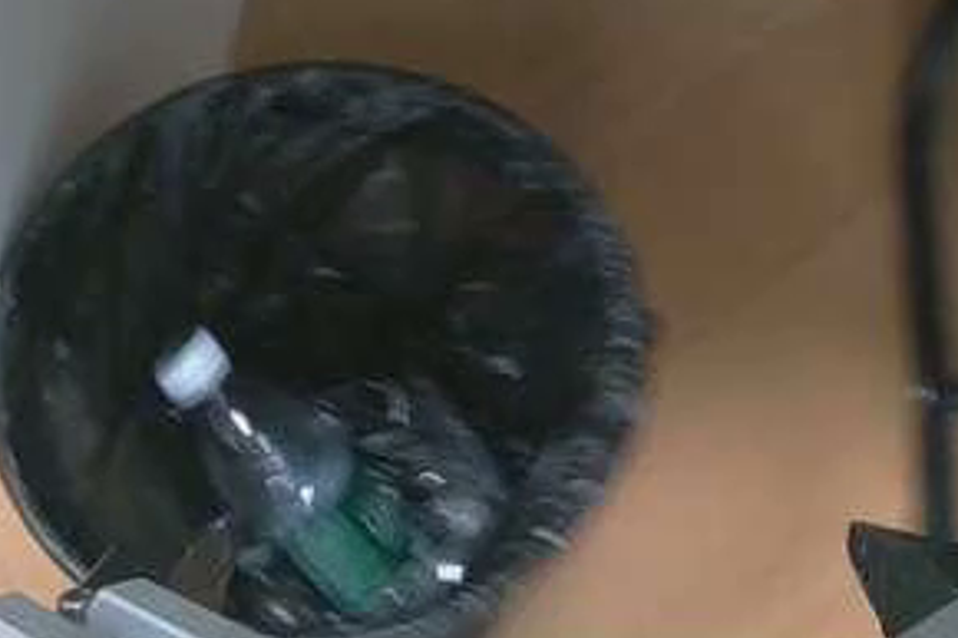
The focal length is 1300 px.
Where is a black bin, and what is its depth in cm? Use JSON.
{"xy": [355, 223], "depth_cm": 61.3}
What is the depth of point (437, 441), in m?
0.72
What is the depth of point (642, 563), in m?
0.74
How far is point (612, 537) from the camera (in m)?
0.74
